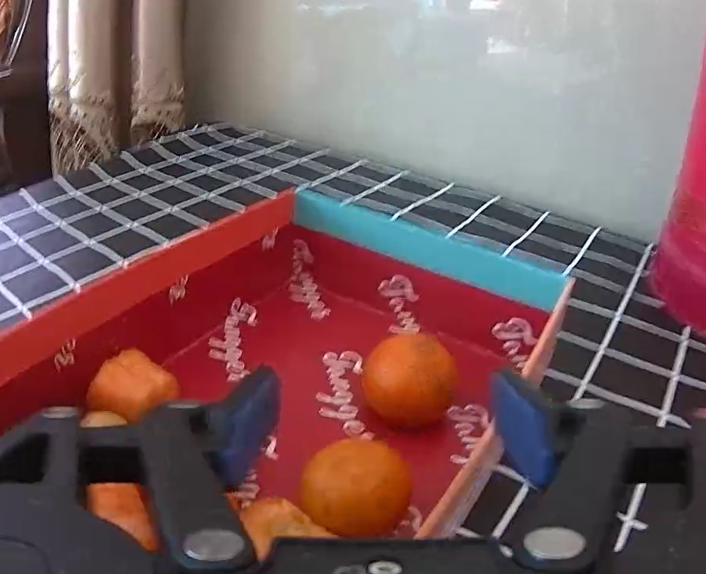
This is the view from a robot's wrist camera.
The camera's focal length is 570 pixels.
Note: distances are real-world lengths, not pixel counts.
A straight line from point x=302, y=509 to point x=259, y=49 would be 544 millimeters long.
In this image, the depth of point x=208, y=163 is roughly 517 millimeters.
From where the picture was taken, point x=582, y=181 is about 457 millimeters away.
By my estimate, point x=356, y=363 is 281 millimeters from the camera.
